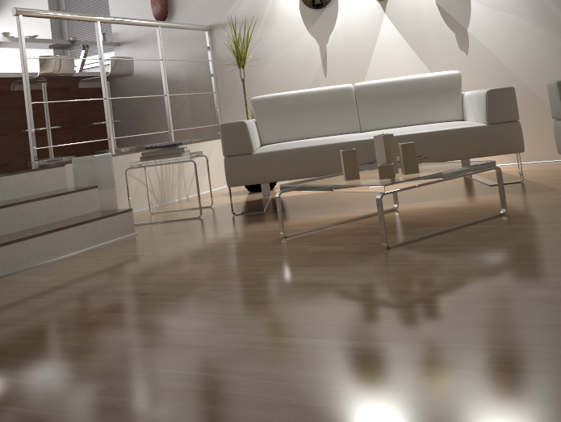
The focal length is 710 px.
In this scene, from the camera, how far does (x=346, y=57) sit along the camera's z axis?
5822 millimetres

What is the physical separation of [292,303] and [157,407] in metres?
0.77

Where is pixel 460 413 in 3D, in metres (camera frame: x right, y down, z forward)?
(0.33, 0.36, 1.41)

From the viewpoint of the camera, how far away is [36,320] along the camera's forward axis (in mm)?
2455

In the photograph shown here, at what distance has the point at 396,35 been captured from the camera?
220 inches

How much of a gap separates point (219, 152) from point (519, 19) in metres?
2.78

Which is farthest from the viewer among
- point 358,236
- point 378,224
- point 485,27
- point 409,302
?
point 485,27

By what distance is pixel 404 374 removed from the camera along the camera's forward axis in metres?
1.62

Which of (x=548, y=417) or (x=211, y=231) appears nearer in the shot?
(x=548, y=417)

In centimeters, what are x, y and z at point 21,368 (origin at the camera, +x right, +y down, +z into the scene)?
(-69, 41, 197)

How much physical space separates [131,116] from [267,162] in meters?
3.09

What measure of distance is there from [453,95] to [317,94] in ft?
3.00

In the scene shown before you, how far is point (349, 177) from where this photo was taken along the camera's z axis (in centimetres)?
324

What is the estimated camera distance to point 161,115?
6791mm

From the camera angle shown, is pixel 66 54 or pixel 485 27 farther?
pixel 66 54

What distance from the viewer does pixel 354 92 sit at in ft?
16.1

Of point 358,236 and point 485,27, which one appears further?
point 485,27

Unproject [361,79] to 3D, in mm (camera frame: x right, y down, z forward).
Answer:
(671, -1076, 5801)

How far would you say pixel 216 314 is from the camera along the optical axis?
2261mm

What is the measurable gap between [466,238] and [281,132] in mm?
2162

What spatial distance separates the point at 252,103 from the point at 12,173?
171 centimetres

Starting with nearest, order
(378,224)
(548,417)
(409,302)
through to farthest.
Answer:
1. (548,417)
2. (409,302)
3. (378,224)

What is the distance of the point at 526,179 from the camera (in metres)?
4.50
